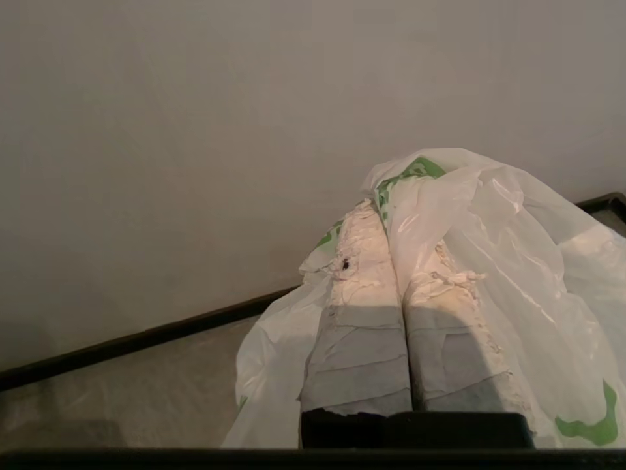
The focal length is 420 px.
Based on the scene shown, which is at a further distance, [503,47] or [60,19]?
[503,47]

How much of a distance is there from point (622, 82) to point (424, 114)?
0.419 metres

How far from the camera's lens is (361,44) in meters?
0.590

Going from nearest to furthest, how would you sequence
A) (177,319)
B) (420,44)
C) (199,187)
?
(420,44)
(199,187)
(177,319)

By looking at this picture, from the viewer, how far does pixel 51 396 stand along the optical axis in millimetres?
868

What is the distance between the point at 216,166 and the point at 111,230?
0.653ft

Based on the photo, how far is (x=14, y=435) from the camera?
82.4 centimetres

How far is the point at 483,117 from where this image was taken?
2.397ft

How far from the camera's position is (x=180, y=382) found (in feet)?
2.784

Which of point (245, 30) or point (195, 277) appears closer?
point (245, 30)

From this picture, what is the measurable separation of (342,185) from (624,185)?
2.524 feet

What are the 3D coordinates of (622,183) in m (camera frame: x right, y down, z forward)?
(0.776, -0.129, 0.984)

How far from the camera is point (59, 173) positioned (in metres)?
0.617

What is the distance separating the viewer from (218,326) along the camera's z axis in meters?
0.927

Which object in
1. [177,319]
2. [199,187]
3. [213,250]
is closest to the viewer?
[199,187]

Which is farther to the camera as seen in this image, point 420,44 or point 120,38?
point 420,44

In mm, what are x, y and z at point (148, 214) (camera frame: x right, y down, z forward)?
(-260, -32, 701)

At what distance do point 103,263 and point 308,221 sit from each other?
0.355 meters

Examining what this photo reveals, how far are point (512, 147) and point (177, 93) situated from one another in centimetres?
61.1

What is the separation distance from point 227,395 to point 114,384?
0.767 feet

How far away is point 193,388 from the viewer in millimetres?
838

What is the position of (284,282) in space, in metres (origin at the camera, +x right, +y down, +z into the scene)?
(-0.058, 0.101, 0.908)

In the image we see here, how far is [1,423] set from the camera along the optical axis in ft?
2.768
